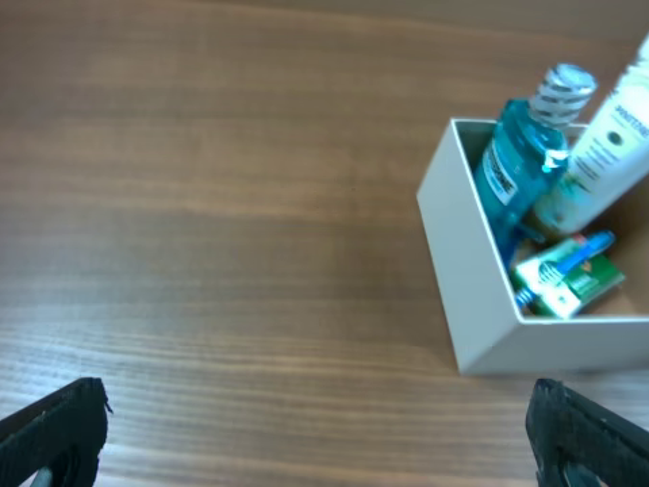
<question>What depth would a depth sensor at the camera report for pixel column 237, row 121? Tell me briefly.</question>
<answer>It's 48.5 cm away.</answer>
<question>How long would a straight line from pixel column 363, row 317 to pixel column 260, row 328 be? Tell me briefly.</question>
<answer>It's about 8.5 cm.</answer>
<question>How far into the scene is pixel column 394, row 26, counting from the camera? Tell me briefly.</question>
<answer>That's 62.7 cm.</answer>
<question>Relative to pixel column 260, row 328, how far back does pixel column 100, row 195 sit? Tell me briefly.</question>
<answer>5.5 cm farther.</answer>
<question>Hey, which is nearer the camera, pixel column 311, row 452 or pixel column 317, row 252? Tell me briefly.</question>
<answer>Should be pixel column 311, row 452.</answer>
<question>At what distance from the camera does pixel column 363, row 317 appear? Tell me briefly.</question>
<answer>Looks like 36.8 cm.</answer>
